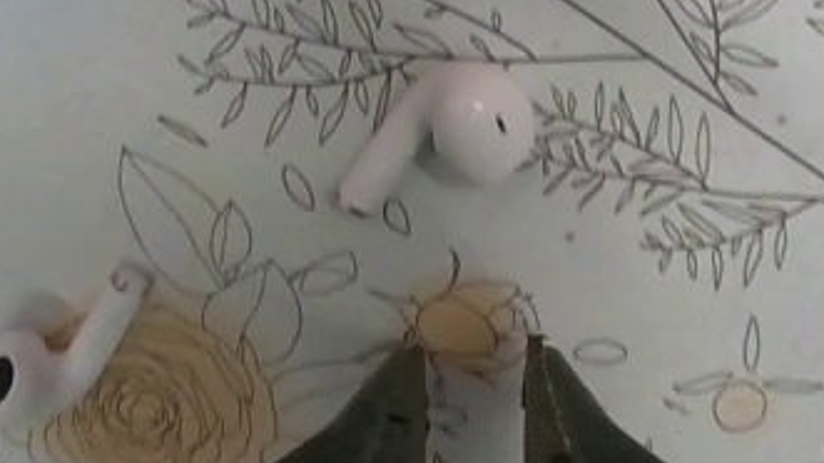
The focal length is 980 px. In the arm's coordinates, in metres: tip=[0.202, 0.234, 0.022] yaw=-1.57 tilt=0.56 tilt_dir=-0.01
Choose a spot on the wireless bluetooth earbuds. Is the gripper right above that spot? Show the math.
Wireless bluetooth earbuds: pixel (436, 125)
Going straight down, the gripper lands at: (475, 344)
Gap right in the image ~ -0.006 m
Gap up in the image ~ 0.036 m
Image right, in the arm's axes = (cos(yaw), sin(yaw)) = (cos(-1.57), sin(-1.57)) = (0.001, -1.000)
Image up, in the arm's axes = (-sin(yaw), cos(yaw)) = (1.000, 0.001)
Move = gap right * image right + gap up * image up = -0.006 * (0.001, -1.000) + 0.036 * (1.000, 0.001) = (0.036, 0.006) m
Target = tip + move = (0.202, 0.234) + (0.036, 0.006) = (0.238, 0.240) m
Distance to move = sqrt(0.036**2 + 0.006**2) = 0.036 m
Lined up (within 0.02 m)? 0.036 >= 0.02, so no
